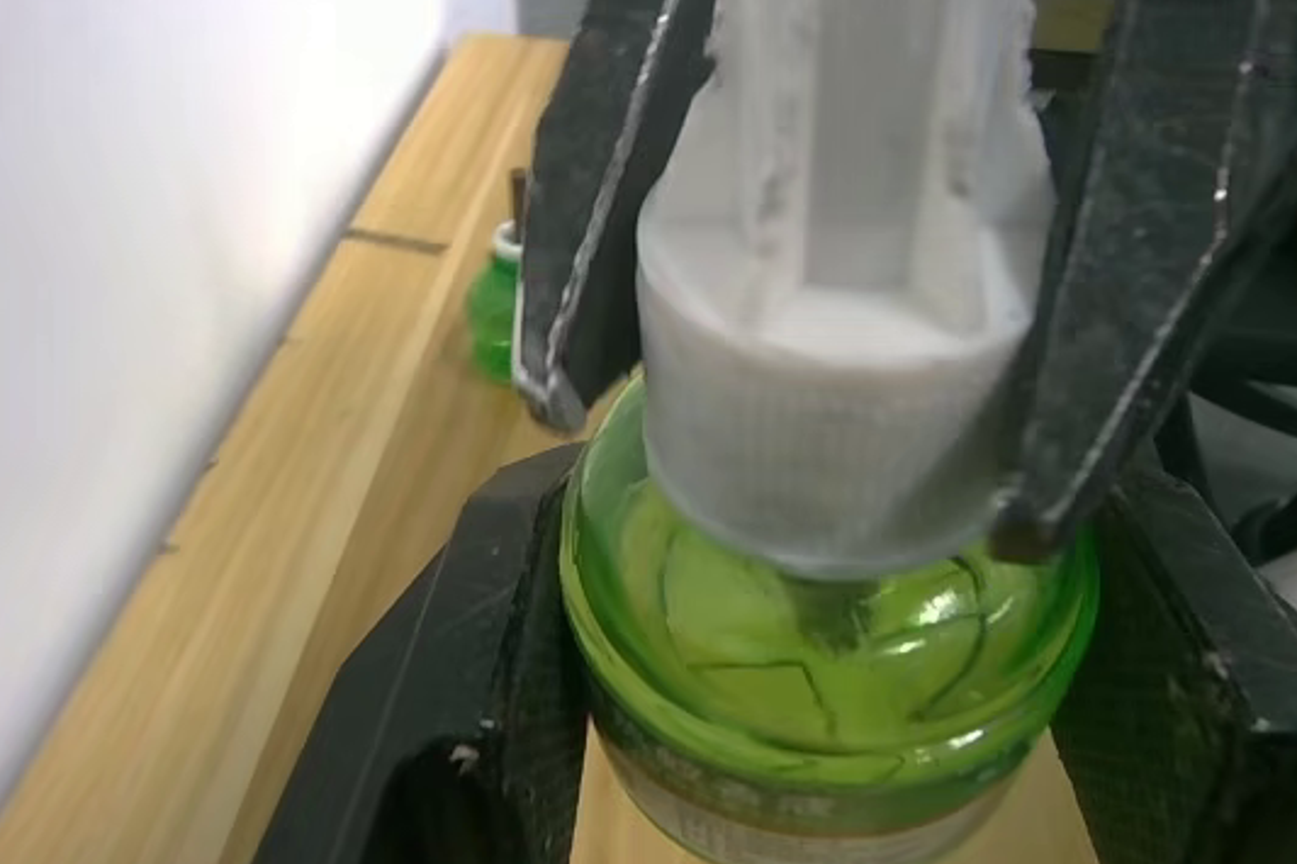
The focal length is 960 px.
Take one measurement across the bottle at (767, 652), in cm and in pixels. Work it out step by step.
Physical span ≈ 3.7 cm
Edge pixels: (560, 580), (1035, 746)
Span in the image = √((1035 - 560)² + (746 - 580)²) = 503 px
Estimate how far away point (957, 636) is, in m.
0.064
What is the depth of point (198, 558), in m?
0.281
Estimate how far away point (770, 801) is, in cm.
6.5
